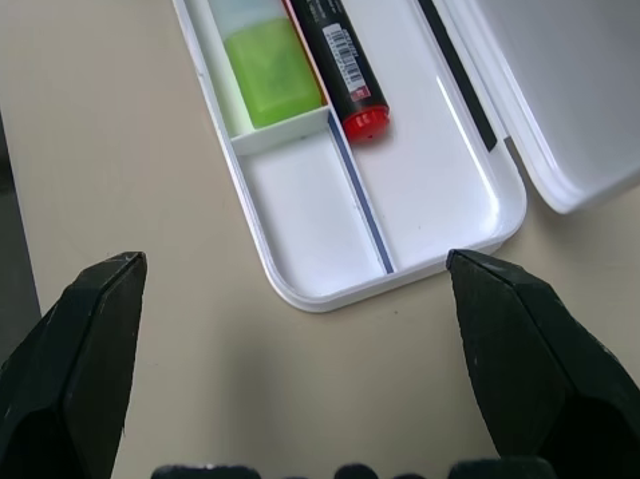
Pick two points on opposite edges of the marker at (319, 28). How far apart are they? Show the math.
Physical size ≈ 1.7 cm
Edge pixels: (302, 36), (348, 15)
Size in pixels = √((348 − 302)² + (36 − 15)²) = 51 px
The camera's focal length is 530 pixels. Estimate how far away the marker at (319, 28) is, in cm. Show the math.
Distance = focal length × physical size ÷ size in pixels = 530 × 1.7 ÷ 51 = 17.7 cm
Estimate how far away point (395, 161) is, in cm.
18.2
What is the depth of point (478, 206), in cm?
17.5
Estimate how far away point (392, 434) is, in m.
0.166
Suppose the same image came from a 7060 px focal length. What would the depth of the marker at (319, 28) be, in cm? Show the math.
Distance = focal length × physical size ÷ size in pixels = 7060 × 1.7 ÷ 51 = 235.3 cm
